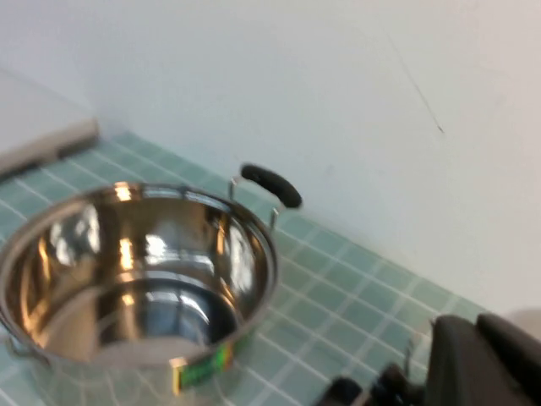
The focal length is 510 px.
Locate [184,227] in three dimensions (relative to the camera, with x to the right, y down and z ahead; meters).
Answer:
(-0.090, 0.014, 0.548)

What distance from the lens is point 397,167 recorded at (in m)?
0.599

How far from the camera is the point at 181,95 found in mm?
762

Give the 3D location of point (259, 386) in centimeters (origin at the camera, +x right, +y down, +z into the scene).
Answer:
(-0.9, 16.7, 49.9)

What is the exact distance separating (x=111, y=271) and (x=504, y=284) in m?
0.439

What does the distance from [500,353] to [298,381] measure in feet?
1.427

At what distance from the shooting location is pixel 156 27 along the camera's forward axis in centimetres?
72.0

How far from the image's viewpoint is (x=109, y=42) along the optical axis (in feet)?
2.605

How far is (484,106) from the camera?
0.491 metres

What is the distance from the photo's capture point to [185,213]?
1.775ft

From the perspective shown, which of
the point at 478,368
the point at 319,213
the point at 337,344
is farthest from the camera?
the point at 319,213

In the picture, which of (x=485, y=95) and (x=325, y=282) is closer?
(x=485, y=95)

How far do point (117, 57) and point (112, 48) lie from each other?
1.5 centimetres

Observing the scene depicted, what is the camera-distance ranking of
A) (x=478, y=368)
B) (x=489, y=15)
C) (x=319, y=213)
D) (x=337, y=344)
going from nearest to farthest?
(x=478, y=368) → (x=489, y=15) → (x=337, y=344) → (x=319, y=213)

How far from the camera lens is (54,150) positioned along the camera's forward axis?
2.935 feet

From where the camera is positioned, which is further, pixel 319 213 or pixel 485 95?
pixel 319 213

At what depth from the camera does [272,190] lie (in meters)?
0.512

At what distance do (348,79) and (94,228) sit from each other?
1.041 feet

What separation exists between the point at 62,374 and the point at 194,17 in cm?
47.9

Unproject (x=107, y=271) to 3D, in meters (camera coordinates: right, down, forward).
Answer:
(-0.169, 0.060, 0.539)

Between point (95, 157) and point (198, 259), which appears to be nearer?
point (198, 259)

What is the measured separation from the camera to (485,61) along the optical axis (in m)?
0.466

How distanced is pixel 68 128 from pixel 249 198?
0.378m
